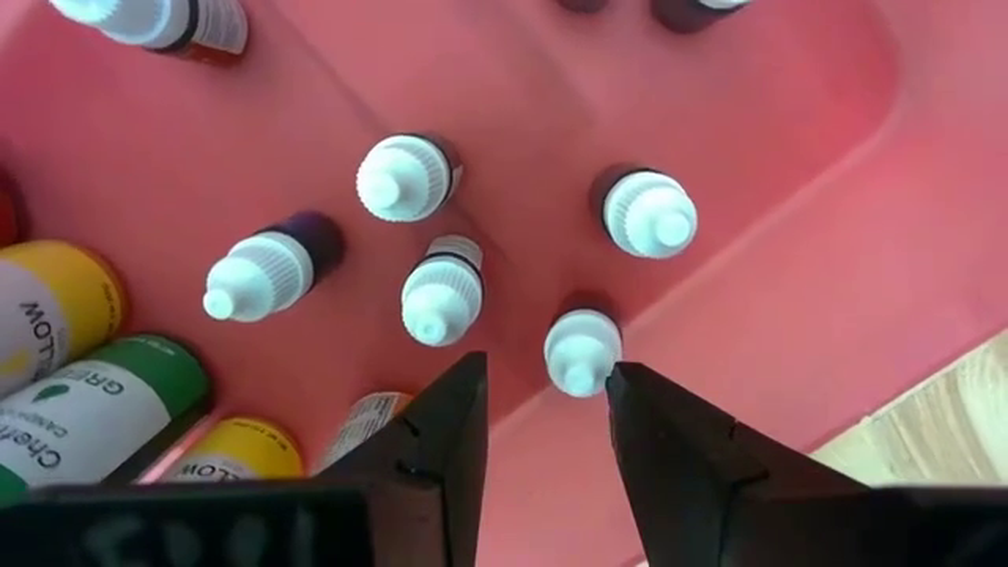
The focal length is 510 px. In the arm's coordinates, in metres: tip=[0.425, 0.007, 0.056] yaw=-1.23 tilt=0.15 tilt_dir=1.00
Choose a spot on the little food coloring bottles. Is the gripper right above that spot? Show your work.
Little food coloring bottles: at (444, 295)
Where the gripper would land: (555, 374)
Error right in the image ≈ -0.023 m
Error up in the image ≈ 0.019 m
Image right, in the arm's axes = (cos(yaw), sin(yaw)) = (cos(-1.23), sin(-1.23)) = (0.334, -0.942)
Image up, in the arm's axes = (-sin(yaw), cos(yaw)) = (0.942, 0.334)
Move = error right × image right + error up × image up = -0.023 × (0.334, -0.942) + 0.019 × (0.942, 0.334) = (0.010, 0.028) m
Target = tip + move = (0.425, 0.007) + (0.010, 0.028) = (0.435, 0.035) m
Length of the move = √(0.010² + 0.028²) = 0.030 m
Lined up (within 0.02 m)? 0.030 ≥ 0.02, so no
